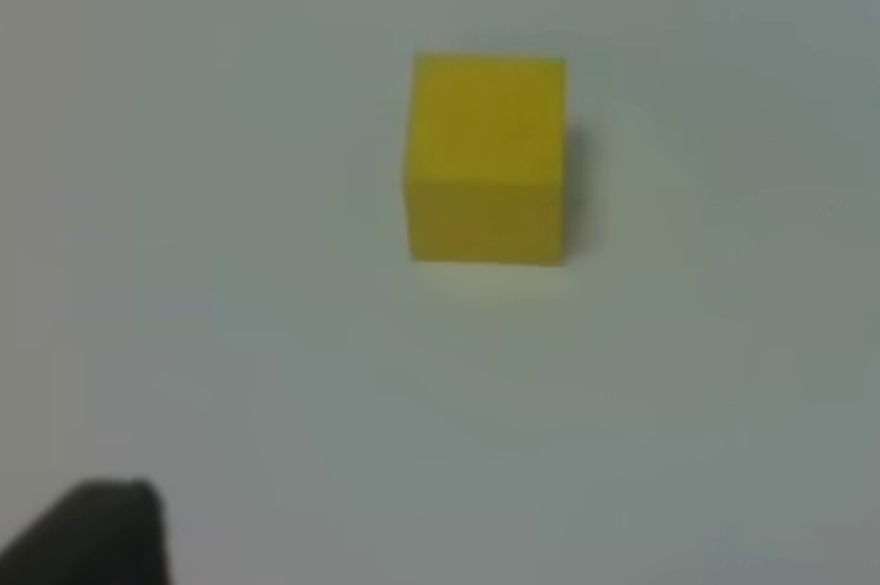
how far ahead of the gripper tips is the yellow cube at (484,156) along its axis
0.253 metres more.
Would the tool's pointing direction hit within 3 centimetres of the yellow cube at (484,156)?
no
